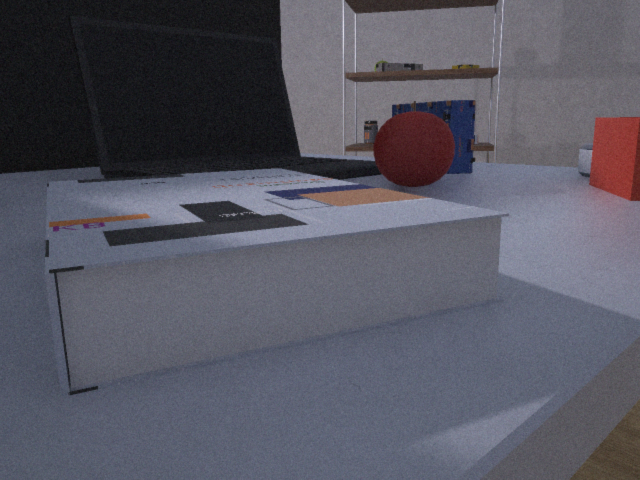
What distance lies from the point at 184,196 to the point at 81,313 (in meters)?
0.119

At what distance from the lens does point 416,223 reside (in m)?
0.177

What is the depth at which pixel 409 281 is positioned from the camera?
0.180 m

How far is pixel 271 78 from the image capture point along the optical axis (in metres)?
0.797

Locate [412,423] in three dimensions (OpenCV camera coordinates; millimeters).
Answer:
(21, 42, 121)

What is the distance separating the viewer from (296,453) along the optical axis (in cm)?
11.1

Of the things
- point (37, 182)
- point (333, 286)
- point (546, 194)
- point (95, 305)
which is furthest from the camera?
point (37, 182)

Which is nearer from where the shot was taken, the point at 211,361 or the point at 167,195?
the point at 211,361

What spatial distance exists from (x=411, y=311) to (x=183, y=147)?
1.849ft

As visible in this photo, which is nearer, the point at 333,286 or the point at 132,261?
the point at 132,261

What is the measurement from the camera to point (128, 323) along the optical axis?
0.462 feet

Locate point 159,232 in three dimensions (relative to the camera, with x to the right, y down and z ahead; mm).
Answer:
(-51, -2, 169)

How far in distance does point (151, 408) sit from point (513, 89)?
3.980m

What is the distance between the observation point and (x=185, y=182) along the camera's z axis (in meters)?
0.304

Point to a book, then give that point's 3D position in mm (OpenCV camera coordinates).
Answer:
(246,267), at (-21, 8, 153)

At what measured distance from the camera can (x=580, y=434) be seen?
144mm

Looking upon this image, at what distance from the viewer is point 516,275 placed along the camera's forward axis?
23.2cm
